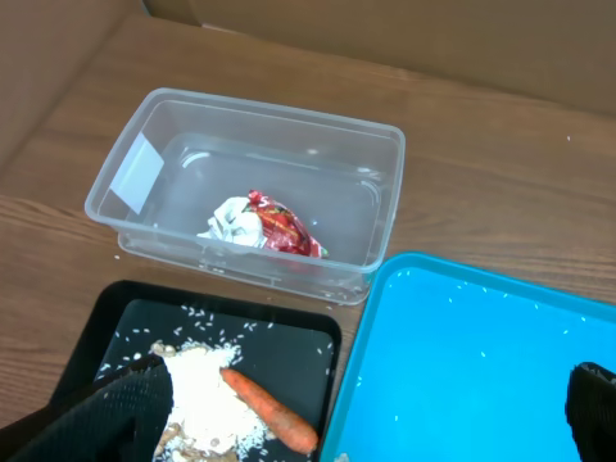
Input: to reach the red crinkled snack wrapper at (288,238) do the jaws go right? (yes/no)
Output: No.
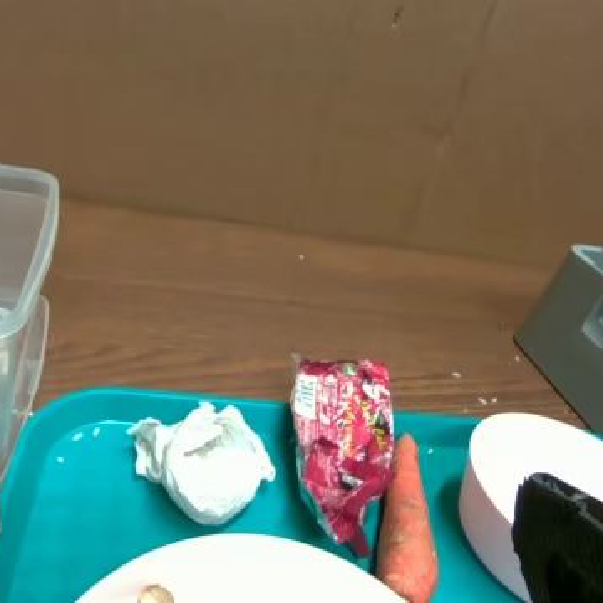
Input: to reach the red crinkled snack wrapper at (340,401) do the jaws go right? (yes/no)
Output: Yes.
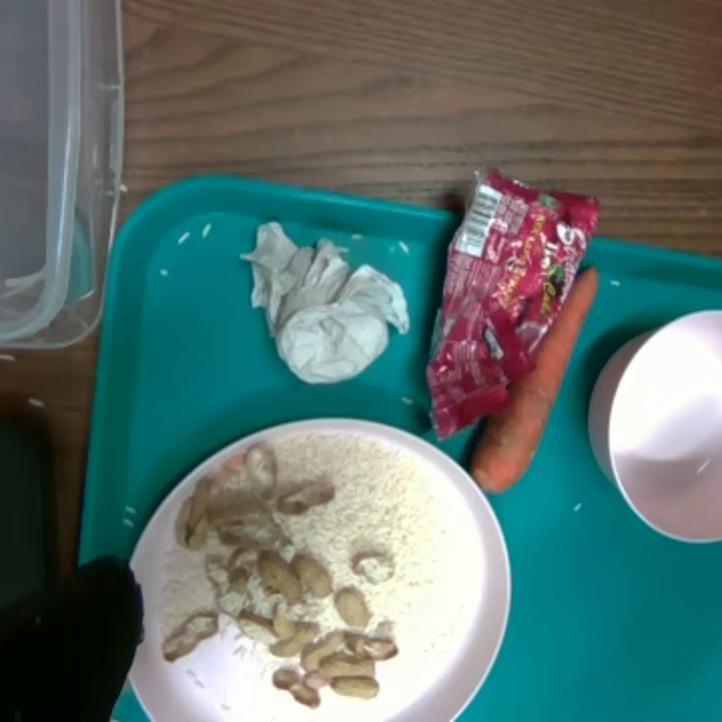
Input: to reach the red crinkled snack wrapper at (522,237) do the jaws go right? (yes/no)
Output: Yes.
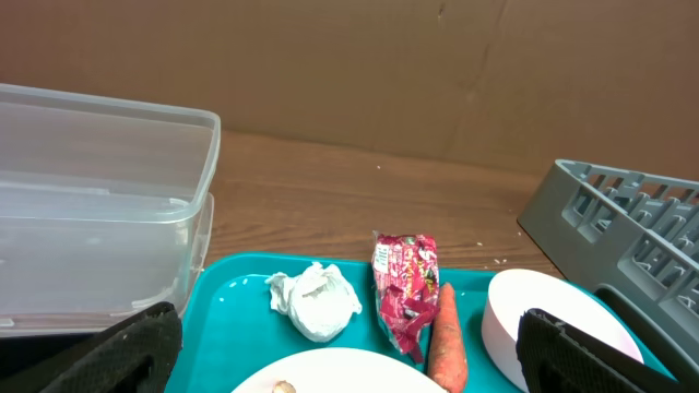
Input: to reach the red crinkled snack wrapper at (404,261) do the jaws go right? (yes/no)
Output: Yes.
